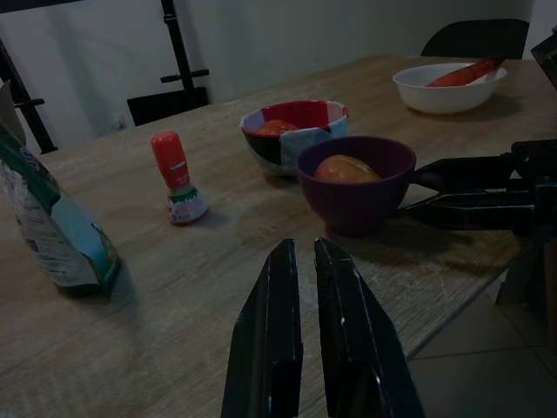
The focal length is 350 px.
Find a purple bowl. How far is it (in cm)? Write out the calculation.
Location: (352, 209)
Edges: (302, 186), (407, 186)
Size in the image = 407 - 302 = 105 px
Actual size ≈ 8.3 cm
Depth = focal length * actual size / size in the image = 350 * 8.3 / 105 = 27.7 cm
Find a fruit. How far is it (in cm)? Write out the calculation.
Location: (339, 169)
Edges: (316, 168), (372, 168)
Size in the image = 372 - 316 = 56 px
Actual size ≈ 4.8 cm
Depth = focal length * actual size / size in the image = 350 * 4.8 / 56 = 30.0 cm
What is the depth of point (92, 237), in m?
0.270
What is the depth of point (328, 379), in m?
0.074
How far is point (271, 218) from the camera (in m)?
0.358
